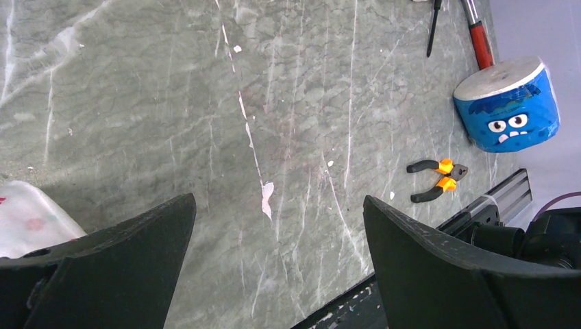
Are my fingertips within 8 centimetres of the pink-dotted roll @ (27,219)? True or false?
false
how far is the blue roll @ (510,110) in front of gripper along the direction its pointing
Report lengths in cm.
23.6 centimetres
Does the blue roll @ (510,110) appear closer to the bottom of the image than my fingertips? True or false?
false
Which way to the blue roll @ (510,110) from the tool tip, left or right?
right
